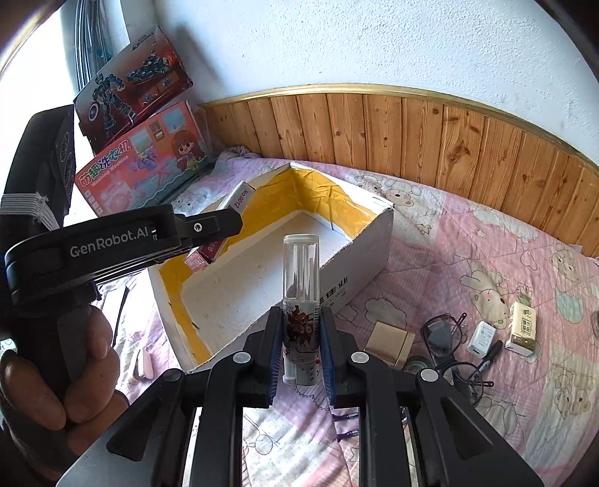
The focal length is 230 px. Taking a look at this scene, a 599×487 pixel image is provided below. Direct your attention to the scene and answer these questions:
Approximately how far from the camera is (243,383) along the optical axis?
6.9 cm

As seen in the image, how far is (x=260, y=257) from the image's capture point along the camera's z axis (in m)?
0.403

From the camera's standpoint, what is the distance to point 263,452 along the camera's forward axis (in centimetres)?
19.9

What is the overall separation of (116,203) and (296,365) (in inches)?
30.95

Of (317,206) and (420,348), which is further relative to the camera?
(317,206)

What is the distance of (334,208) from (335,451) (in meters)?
0.351

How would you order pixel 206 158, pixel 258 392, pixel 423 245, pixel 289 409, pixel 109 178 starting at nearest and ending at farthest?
pixel 258 392, pixel 289 409, pixel 423 245, pixel 109 178, pixel 206 158

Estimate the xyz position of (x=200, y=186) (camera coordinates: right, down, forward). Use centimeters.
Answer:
(-32.3, -23.4, 68.7)

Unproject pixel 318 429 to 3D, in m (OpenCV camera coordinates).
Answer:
(0.022, 0.194, 0.209)

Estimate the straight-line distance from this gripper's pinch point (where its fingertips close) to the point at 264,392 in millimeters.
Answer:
65

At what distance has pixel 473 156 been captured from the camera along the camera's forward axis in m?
0.360

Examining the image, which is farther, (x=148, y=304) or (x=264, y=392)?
(x=148, y=304)

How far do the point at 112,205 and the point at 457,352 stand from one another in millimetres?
929

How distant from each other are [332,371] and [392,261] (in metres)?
0.309

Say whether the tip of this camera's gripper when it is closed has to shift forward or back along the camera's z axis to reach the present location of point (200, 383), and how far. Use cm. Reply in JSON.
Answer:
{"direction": "back", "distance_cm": 6.2}

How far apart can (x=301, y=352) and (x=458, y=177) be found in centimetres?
53.8

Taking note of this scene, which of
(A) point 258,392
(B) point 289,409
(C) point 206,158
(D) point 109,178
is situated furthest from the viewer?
(C) point 206,158

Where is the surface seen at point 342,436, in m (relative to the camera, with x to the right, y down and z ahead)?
(0.048, 0.198, 0.197)

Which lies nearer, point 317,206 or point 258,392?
point 258,392

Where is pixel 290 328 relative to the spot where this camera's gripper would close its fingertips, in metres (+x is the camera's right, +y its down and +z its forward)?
(-0.005, -0.002, -0.019)

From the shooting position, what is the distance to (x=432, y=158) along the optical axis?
1.455 feet

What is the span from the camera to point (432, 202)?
16.61 inches

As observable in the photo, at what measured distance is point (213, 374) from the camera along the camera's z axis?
0.220ft

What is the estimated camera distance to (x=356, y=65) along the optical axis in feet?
1.294

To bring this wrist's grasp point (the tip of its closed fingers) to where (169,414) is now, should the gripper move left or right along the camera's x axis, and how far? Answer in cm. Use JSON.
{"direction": "left", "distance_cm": 4.0}

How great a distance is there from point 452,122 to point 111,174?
36.62 inches

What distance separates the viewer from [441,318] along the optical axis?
0.885 feet
